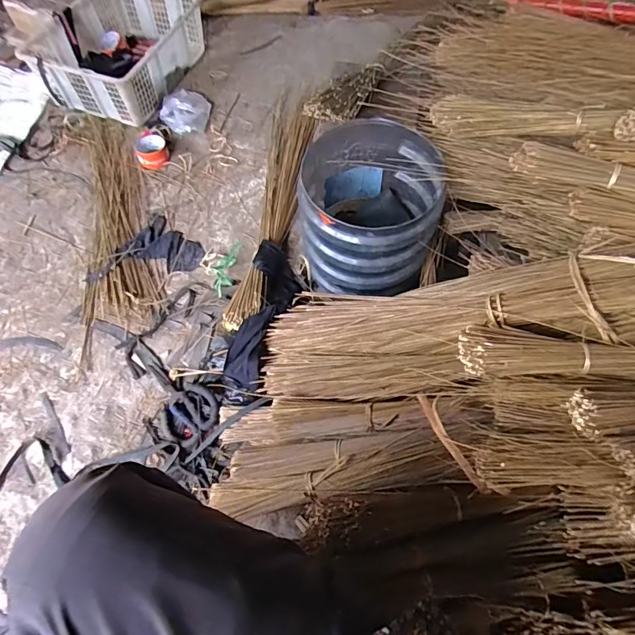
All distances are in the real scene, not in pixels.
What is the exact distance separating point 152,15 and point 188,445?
135.5cm

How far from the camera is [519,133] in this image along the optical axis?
709 millimetres

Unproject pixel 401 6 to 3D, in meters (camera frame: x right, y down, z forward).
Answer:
(0.284, -1.052, 1.461)

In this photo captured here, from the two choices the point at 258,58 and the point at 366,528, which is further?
the point at 258,58

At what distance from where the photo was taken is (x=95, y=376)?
34.80 inches

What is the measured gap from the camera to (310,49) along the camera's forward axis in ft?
4.464

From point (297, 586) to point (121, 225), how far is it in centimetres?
92.9

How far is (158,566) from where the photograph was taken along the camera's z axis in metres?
0.343

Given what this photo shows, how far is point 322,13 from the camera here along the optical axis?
148.1 centimetres

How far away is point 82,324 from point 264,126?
70.5 centimetres

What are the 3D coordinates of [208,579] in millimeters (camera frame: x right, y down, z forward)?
(-87, 210, 355)

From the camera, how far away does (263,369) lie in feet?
2.679

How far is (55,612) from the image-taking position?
317mm

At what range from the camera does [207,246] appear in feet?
3.412

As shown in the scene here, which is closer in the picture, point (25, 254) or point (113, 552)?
point (113, 552)

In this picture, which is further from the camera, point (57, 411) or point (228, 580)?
point (57, 411)

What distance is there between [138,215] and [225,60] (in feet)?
2.169

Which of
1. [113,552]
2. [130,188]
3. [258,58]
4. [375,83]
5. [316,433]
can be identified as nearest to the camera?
[113,552]

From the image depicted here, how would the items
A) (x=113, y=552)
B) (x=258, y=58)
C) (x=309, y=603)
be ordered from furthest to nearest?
1. (x=258, y=58)
2. (x=309, y=603)
3. (x=113, y=552)

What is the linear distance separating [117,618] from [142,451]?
1.672 feet

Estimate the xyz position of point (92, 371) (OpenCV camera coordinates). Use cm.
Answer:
(-45.2, 10.7, 88.8)

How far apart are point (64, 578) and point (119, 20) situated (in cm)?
165.2

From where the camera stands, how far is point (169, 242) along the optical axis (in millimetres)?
1042
